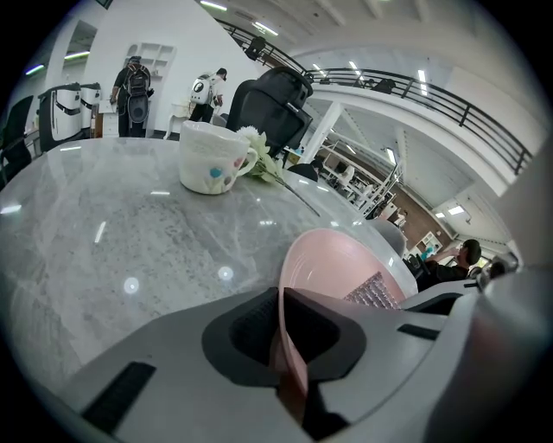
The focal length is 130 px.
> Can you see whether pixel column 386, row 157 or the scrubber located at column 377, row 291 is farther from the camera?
Pixel column 386, row 157.
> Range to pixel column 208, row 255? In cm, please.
11.6 cm.
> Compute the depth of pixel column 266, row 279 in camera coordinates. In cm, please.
12.6 cm.
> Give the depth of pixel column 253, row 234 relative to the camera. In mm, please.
165 mm.
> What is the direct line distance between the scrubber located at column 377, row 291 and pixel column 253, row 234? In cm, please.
14.4 cm.
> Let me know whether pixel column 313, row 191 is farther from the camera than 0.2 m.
Yep.
